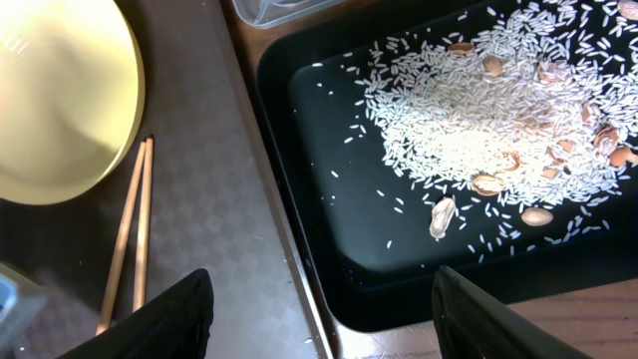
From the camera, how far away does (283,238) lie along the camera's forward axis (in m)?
0.24

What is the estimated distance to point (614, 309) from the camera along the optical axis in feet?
0.69

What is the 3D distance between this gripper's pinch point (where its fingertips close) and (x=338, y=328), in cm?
16.9

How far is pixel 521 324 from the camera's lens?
2.47 inches

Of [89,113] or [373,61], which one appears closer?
[373,61]

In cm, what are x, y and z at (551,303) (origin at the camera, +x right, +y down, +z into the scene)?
(16.0, 8.5, 21.7)

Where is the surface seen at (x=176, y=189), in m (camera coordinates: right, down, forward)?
(-0.108, 0.009, 0.251)

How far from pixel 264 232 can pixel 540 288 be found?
181mm

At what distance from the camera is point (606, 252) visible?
0.20 m

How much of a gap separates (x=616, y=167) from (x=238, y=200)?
252mm

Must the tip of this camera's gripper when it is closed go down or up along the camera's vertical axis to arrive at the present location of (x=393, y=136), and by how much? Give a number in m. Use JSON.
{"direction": "up", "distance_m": 0.063}

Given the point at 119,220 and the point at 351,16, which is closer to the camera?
the point at 351,16

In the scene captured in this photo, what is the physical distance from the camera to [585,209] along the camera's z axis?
20.7cm

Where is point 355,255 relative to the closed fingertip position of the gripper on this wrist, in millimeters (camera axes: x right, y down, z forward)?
(29, 21, 139)

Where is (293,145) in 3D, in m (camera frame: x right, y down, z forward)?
(-0.016, -0.024, 0.234)

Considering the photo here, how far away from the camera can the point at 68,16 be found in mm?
247

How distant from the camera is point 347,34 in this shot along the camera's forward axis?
0.707 ft

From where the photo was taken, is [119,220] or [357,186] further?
[119,220]

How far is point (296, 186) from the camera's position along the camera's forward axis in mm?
234

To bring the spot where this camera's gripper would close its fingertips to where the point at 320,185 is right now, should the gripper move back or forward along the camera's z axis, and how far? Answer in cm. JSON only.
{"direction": "forward", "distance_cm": 13.8}

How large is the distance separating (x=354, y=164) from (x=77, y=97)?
225mm

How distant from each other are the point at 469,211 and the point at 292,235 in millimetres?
124

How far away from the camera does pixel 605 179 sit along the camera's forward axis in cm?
20.3

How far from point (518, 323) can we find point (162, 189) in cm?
24.8

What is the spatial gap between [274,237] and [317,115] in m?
0.10
